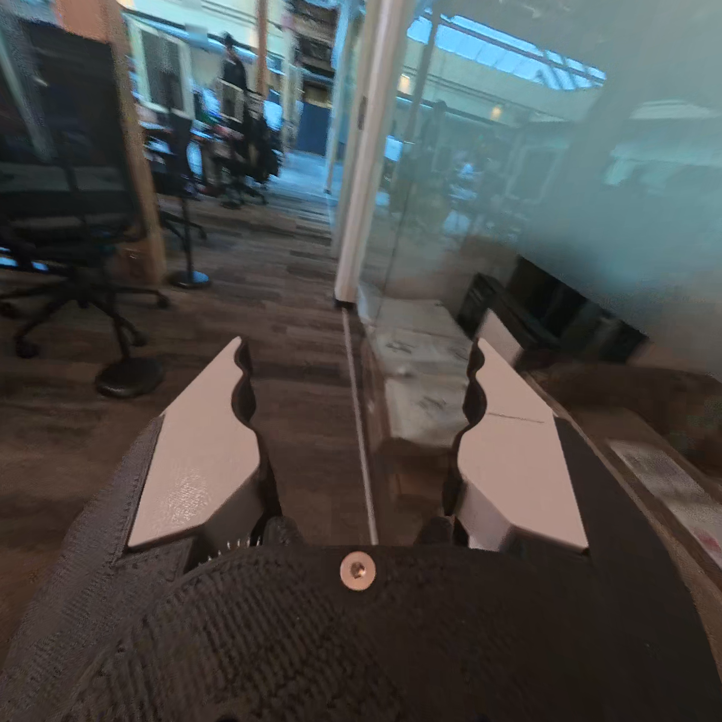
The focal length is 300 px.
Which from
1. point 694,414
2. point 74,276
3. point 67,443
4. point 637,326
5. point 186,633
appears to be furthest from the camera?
point 74,276

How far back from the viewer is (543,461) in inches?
2.87

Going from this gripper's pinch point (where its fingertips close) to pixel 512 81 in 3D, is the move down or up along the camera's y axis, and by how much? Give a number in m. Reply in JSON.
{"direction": "up", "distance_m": 0.707}

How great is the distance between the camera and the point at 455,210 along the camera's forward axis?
1.821 metres

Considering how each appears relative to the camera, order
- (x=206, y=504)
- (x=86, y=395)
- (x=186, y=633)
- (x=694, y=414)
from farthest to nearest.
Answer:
(x=86, y=395), (x=694, y=414), (x=206, y=504), (x=186, y=633)

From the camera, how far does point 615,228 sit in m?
0.458

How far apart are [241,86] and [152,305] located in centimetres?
375.6

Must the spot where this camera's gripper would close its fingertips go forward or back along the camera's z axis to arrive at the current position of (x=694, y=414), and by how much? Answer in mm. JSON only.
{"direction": "forward", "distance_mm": 447}

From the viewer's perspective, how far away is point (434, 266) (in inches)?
82.08

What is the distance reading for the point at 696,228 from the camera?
36.4 centimetres

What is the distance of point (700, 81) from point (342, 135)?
4.341m

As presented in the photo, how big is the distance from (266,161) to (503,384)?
15.758ft

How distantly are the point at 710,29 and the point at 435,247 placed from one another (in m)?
1.660

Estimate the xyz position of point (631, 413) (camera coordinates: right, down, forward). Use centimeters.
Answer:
(53.2, 10.2, 59.5)

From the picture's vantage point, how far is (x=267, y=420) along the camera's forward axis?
1277 mm

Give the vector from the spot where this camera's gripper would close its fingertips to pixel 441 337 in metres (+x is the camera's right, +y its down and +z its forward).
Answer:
(0.459, -0.121, 1.576)

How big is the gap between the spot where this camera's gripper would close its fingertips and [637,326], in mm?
528

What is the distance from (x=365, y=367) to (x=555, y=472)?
1413 millimetres

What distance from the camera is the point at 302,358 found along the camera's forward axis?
1662mm

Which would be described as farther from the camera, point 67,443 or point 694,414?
point 67,443

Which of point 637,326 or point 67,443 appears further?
point 67,443

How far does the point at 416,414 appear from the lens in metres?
1.166

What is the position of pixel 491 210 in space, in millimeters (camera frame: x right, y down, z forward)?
(657, -761, 1527)

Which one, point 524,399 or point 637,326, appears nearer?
point 524,399

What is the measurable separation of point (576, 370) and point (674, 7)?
52.8 cm

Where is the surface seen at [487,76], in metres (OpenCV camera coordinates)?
(0.441, -0.987, 1.052)

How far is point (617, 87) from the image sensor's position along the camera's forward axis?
48.5 cm
